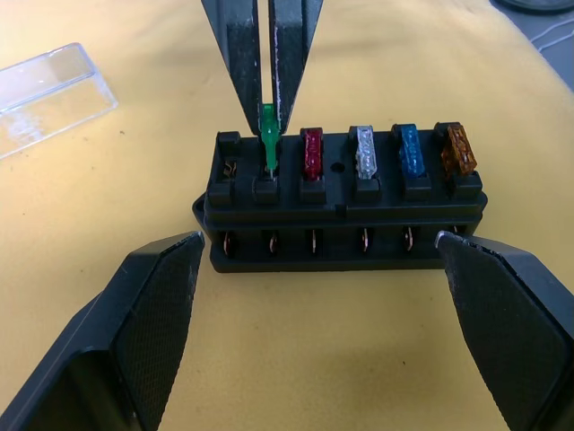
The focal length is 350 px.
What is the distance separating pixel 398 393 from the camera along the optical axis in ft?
0.355

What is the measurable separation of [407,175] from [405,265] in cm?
3.4

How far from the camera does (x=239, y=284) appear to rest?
13.8 centimetres

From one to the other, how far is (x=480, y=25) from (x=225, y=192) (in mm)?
222

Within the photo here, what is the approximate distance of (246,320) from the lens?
0.427ft

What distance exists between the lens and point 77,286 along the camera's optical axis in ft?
0.462

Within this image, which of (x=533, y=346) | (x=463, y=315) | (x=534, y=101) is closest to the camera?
(x=533, y=346)

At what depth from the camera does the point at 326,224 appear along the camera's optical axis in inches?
4.74

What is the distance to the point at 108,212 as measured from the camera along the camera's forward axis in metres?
0.161

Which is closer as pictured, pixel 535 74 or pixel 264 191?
pixel 264 191

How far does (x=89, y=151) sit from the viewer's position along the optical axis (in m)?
0.183

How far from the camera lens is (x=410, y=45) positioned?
0.734 feet

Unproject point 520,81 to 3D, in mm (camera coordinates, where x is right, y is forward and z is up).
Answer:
(131, 195, 75)

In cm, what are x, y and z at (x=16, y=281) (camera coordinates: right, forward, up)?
(-11.3, 14.4, -2.8)

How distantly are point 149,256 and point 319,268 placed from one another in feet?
0.234

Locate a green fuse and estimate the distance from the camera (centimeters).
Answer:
(266,134), 11.3 centimeters

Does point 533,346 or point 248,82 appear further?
point 248,82

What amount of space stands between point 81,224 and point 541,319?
6.69 inches
